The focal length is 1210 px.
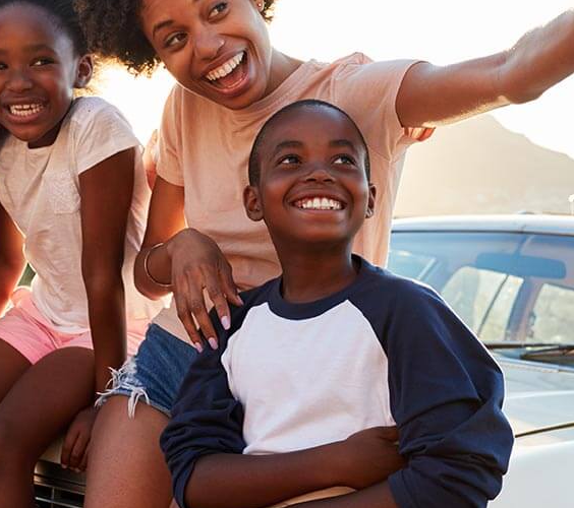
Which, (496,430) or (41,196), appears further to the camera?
(41,196)

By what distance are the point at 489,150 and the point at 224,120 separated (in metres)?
28.4

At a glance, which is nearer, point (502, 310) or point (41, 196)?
point (41, 196)

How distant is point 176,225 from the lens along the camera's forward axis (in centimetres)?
307

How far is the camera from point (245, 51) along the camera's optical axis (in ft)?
8.89

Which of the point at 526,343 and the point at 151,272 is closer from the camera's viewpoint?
the point at 151,272

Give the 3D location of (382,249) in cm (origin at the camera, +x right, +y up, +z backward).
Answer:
(21, 1, -272)

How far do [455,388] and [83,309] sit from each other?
141 cm

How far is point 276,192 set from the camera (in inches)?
95.6

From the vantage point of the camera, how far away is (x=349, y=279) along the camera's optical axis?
2.39 meters

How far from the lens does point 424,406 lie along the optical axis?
2095 millimetres

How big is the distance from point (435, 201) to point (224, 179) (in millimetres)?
25604

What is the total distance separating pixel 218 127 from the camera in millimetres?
2870

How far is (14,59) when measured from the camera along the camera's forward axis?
314 cm

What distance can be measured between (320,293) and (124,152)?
950 millimetres

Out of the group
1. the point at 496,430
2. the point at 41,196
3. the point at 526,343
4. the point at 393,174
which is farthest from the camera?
the point at 526,343

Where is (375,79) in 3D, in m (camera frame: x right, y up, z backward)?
(0.19, 0.37, -2.59)

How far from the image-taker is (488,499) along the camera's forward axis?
2.13 m

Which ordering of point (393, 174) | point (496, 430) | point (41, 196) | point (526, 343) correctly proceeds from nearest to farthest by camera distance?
point (496, 430), point (393, 174), point (41, 196), point (526, 343)

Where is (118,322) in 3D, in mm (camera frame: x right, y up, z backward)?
(-423, -173, -3031)

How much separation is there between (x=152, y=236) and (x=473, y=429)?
1211 mm

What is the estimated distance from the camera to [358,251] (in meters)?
2.67

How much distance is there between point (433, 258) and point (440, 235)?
0.13 meters
